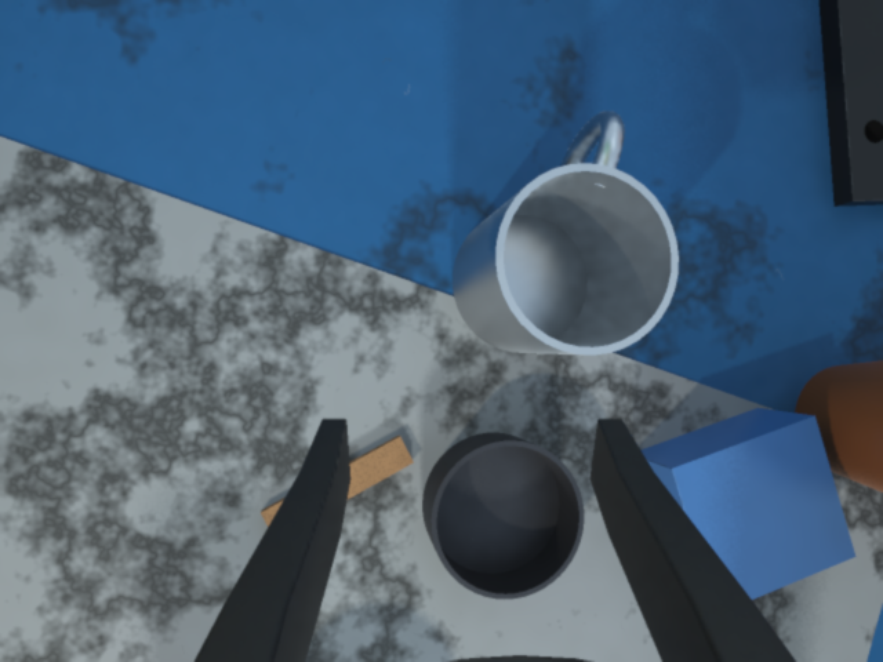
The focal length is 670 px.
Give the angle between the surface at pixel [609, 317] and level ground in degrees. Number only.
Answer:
90
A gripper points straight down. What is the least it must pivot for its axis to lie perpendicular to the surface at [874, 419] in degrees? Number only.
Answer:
84
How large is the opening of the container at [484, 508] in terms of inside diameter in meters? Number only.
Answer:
0.067
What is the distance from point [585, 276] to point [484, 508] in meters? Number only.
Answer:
0.128
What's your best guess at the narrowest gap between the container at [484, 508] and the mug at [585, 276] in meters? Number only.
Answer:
0.041
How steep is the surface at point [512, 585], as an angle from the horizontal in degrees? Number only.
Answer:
89
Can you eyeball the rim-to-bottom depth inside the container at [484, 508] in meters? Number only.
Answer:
0.027
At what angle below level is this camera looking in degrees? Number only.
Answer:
80
